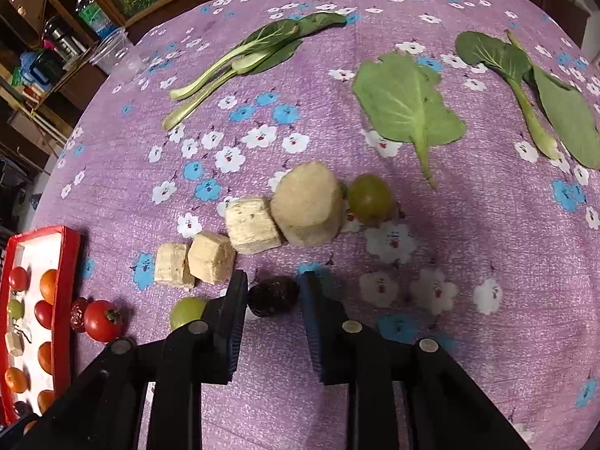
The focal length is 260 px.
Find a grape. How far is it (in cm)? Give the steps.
Location: (372, 202)
Endpoints: (352, 181), (388, 217)
Apparent size = √((388 - 352)² + (217 - 181)²) = 51 px
Actual size ≈ 2.5 cm
Depth = focal length × actual size / apparent size = 260 × 2.5 / 51 = 12.7 cm
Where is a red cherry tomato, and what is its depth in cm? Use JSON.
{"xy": [102, 322], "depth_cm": 14.0}
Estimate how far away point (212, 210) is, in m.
0.17
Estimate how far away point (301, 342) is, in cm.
11.9
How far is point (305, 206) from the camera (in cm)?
11.7
